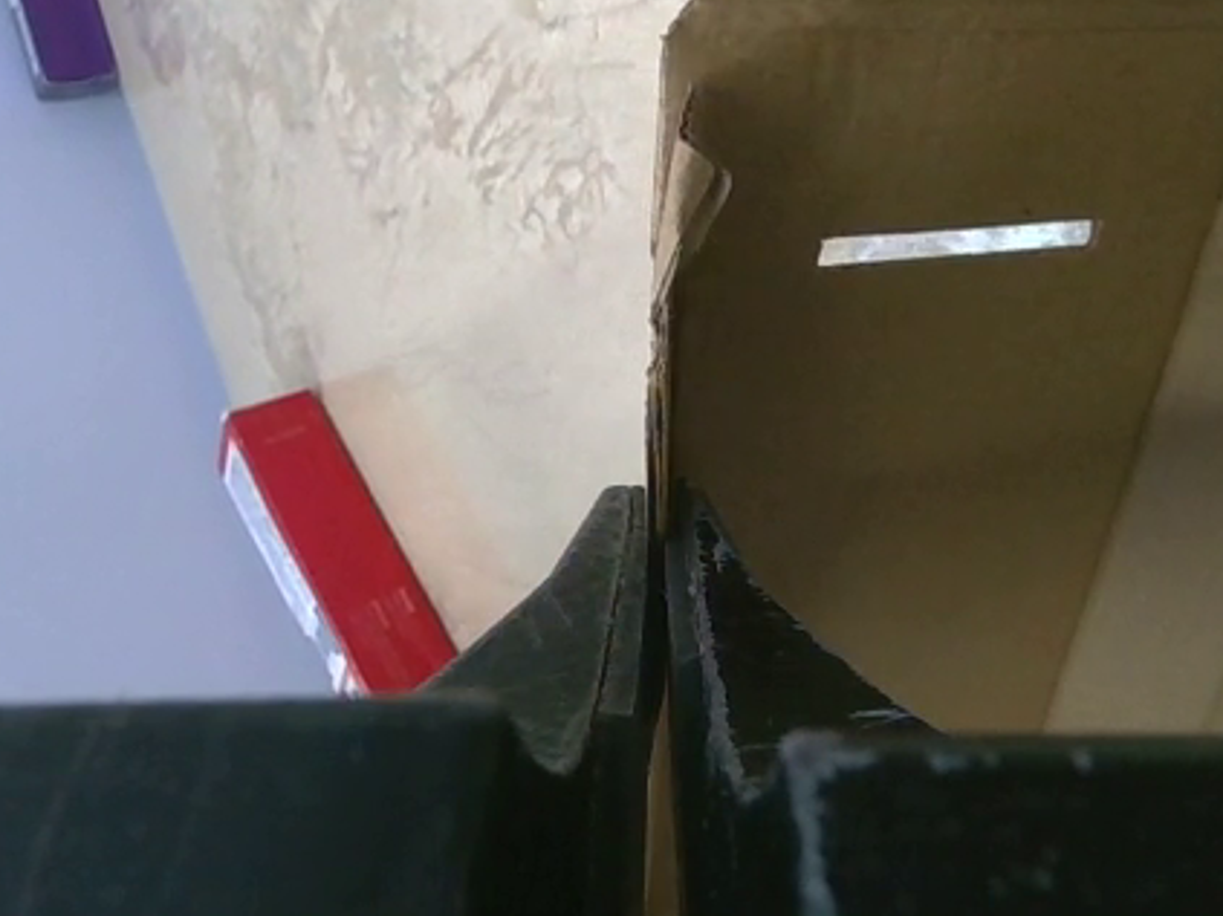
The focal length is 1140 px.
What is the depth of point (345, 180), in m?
0.423
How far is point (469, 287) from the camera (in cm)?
36.6
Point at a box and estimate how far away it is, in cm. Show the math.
Pixel: (342, 573)
Edges: (274, 576), (381, 518)
Span in the image = √((381 − 274)² + (576 − 518)²) = 122 px
Real span ≈ 5.3 cm
Depth = focal length × real span ÷ span in the image = 1140 × 5.3 ÷ 122 = 49.5 cm
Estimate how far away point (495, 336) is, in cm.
36.0
